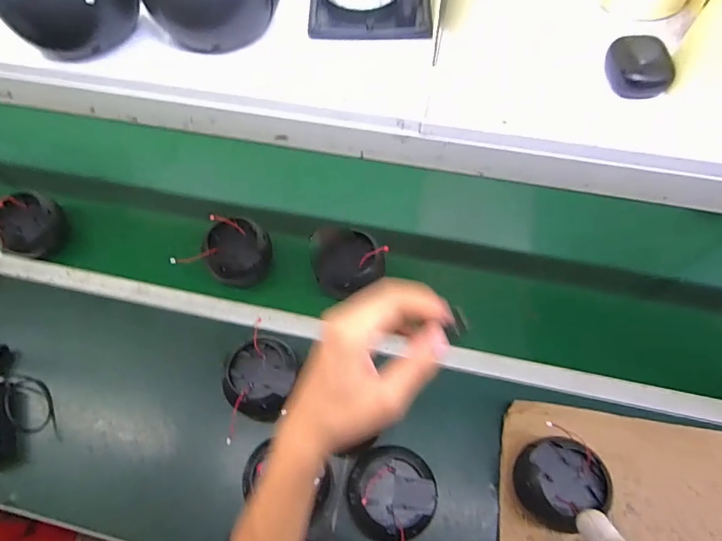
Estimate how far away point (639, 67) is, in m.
0.386
